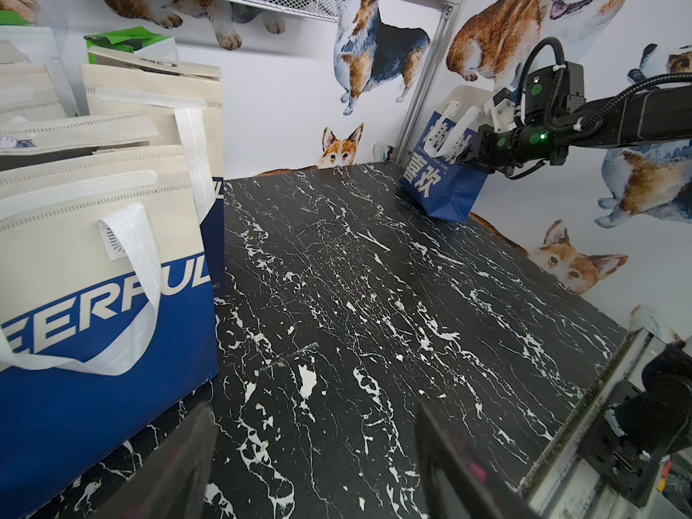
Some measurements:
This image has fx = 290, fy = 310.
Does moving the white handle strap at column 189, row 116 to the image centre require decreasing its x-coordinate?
no
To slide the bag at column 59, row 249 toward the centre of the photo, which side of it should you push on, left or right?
left
